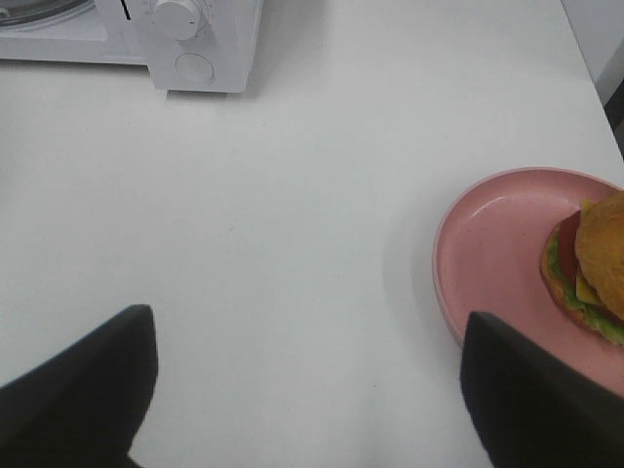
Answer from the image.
Relative to where the hand is now, is the pink plate near (492,233) left or right?
right
how much the gripper must go left-right, up-down and front-back for touching the round button near (193,67) (centimeters)? Leave out the unit. Count right and down and forward as positive.
-10.5, -3.8, +38.8
Side of the burger near (583,251) with respect to the end effector: left or right?
right
Tell me how far into the scene the burger near (583,251) sits, measured from the camera. Give it in centimeters. Leave out the unit.
33.7
How far forward is the pink plate near (492,233), measured from the fingertips along where the gripper points (centimeters)? Leave out the unit.
26.8
